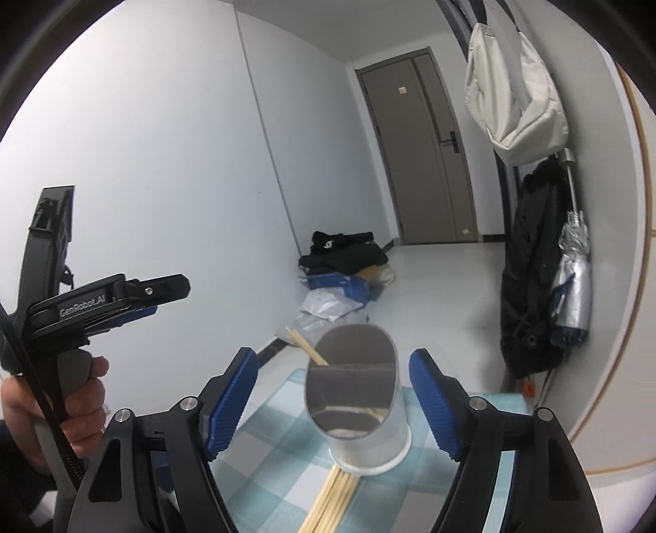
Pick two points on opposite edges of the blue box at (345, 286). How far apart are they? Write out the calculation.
Physical size ≈ 40.3 cm
Edge pixels: (309, 276), (370, 293)
Size in the image = √((370 − 309)² + (293 − 276)²) = 63 px
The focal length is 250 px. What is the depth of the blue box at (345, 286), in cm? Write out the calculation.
Distance = focal length × physical size ÷ size in the image = 250 × 40.3 ÷ 63 = 159.9 cm
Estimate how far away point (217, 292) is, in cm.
108.7
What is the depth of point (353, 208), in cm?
203.7
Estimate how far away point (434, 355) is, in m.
1.025
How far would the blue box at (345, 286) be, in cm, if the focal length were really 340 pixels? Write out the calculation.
Distance = focal length × physical size ÷ size in the image = 340 × 40.3 ÷ 63 = 217.5 cm
